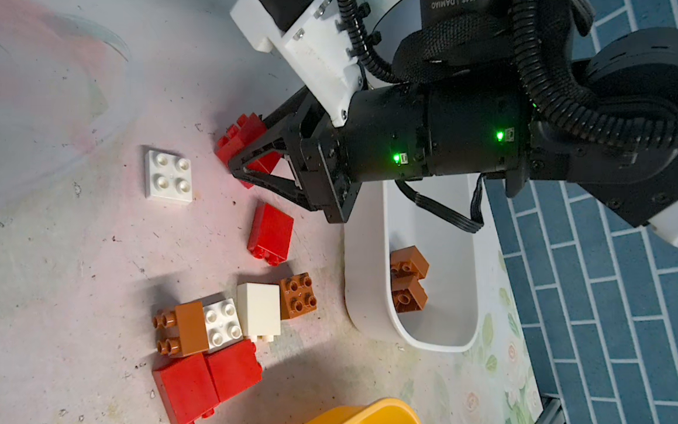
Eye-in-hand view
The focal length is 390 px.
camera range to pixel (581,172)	201 mm
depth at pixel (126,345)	239 mm
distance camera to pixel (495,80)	222 mm
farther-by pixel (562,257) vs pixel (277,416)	404 mm
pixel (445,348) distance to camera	386 mm
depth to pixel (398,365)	430 mm
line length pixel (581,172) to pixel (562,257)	580 mm
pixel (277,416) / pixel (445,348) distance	177 mm
